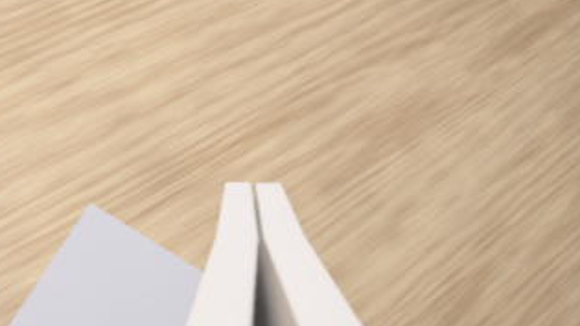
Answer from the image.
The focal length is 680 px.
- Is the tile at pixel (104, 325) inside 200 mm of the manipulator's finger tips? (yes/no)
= Yes
